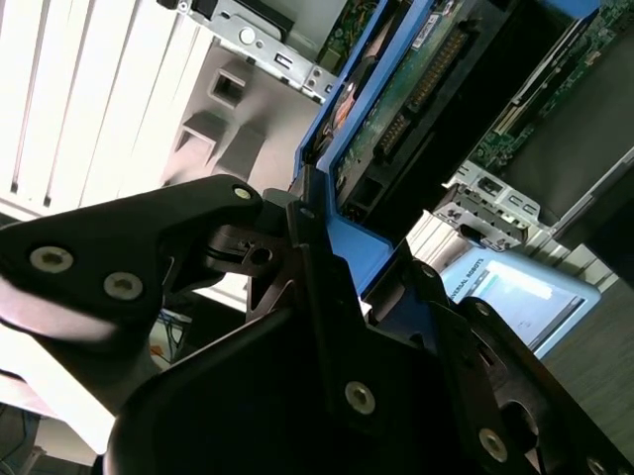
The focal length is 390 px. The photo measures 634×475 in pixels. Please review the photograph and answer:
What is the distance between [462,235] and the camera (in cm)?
36.2

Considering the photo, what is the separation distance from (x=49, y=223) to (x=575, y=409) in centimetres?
12.1

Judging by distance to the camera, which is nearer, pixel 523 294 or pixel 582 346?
pixel 523 294

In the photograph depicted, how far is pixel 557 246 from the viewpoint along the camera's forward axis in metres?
0.525

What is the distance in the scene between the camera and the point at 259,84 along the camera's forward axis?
417 millimetres

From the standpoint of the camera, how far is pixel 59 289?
6.3 centimetres

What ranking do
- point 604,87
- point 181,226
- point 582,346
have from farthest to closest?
point 582,346, point 604,87, point 181,226

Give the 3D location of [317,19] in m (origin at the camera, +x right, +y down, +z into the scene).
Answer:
(0.001, -0.140, 0.253)

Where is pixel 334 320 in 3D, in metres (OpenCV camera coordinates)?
(0.004, 0.017, 0.079)

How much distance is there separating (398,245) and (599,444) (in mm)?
75

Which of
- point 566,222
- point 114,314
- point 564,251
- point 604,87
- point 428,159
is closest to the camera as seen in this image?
point 114,314

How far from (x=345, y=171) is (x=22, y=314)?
10.9cm

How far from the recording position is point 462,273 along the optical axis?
19.81 inches

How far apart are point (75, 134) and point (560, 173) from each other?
51.4 cm

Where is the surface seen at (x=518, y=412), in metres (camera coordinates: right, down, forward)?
(0.052, 0.045, 0.099)

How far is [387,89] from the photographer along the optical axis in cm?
14.0

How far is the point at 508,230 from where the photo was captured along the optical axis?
36.1 centimetres

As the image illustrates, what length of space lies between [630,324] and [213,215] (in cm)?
220.8

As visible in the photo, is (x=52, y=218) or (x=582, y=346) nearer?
(x=52, y=218)

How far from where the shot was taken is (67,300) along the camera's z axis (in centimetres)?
6.2

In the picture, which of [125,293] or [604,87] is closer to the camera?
[125,293]

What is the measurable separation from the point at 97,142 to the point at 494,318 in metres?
0.479

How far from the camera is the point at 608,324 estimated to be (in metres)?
1.732
